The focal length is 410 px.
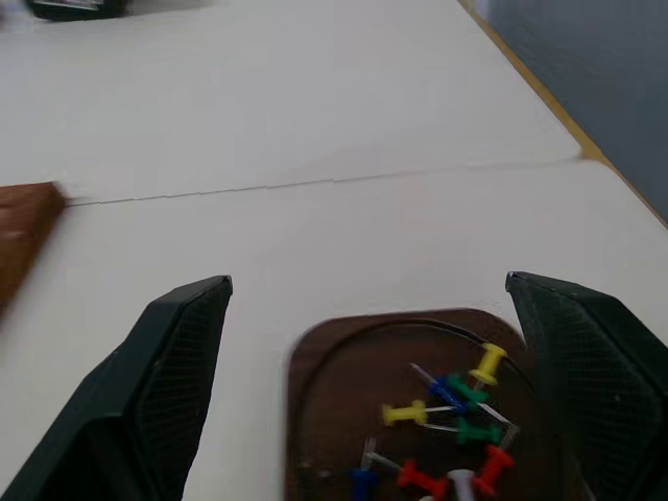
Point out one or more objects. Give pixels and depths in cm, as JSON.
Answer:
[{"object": "pushpins", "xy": [477, 433], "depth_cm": 14.2}, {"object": "tray", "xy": [339, 391], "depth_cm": 15.7}]

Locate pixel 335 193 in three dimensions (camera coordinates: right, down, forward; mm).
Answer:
(4, -35, 248)

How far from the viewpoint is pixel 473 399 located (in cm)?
15.0

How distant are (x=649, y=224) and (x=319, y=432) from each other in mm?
209

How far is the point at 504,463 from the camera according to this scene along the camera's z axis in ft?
0.444

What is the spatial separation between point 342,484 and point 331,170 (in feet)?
0.594

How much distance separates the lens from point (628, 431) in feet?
0.201

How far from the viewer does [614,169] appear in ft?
0.840

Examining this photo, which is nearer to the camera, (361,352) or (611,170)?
(361,352)

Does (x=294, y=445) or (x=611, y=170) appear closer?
(x=294, y=445)

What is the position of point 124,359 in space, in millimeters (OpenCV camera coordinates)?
(-31, 17, 63)

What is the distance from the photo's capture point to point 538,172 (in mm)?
254

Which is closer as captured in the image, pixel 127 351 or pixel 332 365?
pixel 127 351

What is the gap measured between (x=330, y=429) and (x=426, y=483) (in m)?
0.037

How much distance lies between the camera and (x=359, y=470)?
0.458 ft

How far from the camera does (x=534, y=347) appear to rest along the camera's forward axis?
0.091 m

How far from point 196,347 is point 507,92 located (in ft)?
1.077

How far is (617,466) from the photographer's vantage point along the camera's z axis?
2.52 inches
